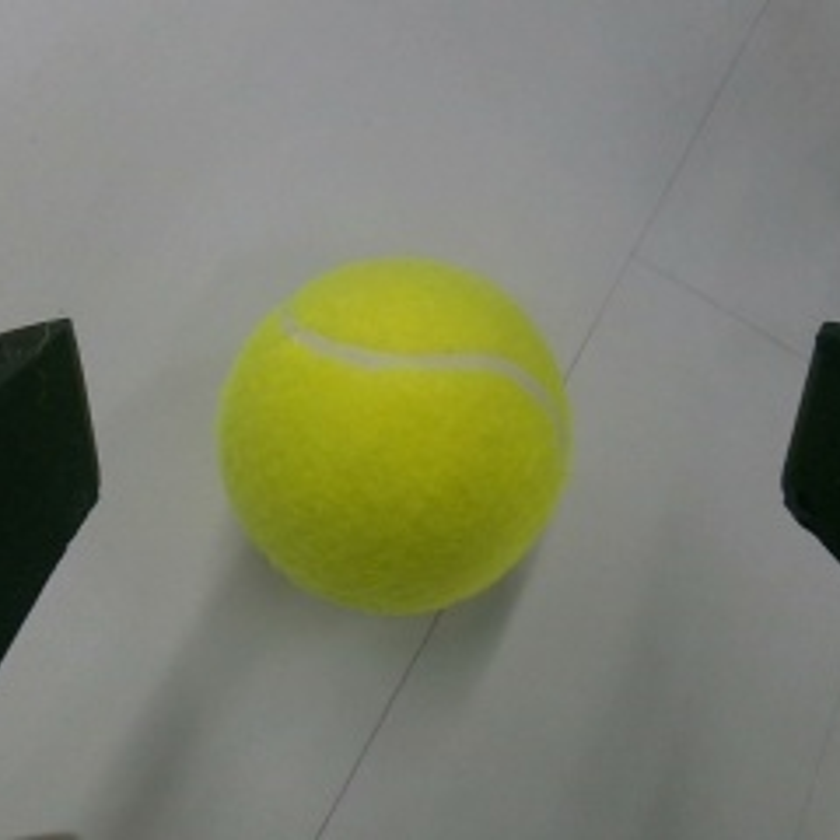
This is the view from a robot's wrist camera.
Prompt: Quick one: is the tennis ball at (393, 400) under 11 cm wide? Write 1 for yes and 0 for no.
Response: 1

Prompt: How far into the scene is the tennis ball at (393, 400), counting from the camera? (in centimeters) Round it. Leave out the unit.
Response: 12

